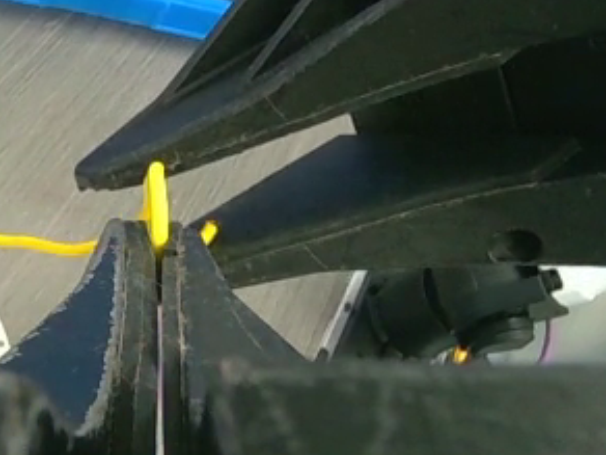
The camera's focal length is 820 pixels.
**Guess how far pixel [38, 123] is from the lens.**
Its depth is about 20.5in.

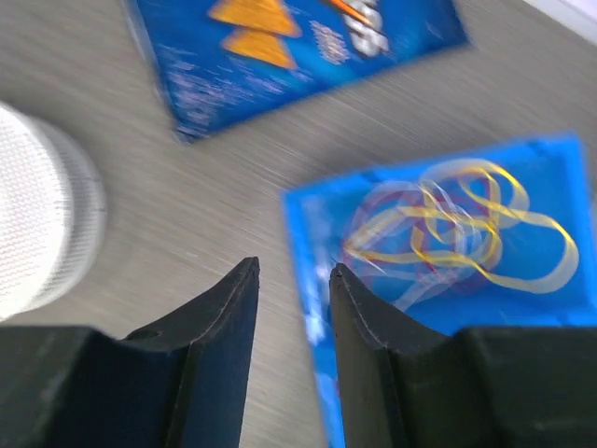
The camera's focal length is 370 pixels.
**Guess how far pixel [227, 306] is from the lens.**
Its depth is about 3.7in.

